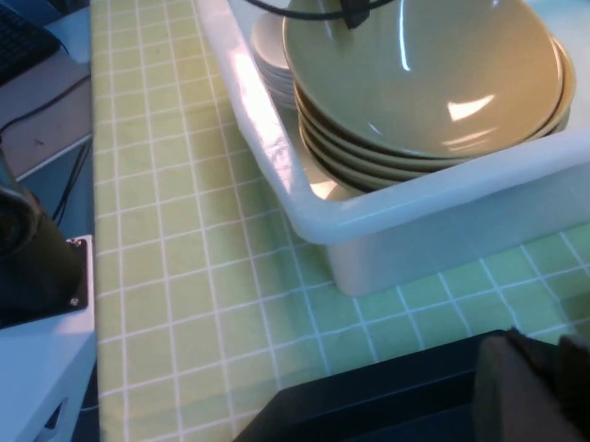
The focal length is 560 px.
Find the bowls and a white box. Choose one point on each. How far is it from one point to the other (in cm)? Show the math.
Bowls: at (421, 80), depth ≈ 50.0 cm
White box: at (477, 184), depth ≈ 36.1 cm
Difference in the image plane ≈ 10.6 cm
Depth difference = 50.0 - 36.1 = 13.9 cm
Distance = sqrt(difference in the image plane^2 + depth difference^2) = sqrt(10.6^2 + 13.9^2) = 17.5 cm
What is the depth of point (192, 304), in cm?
48.7
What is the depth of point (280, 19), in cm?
61.8
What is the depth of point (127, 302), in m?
0.492
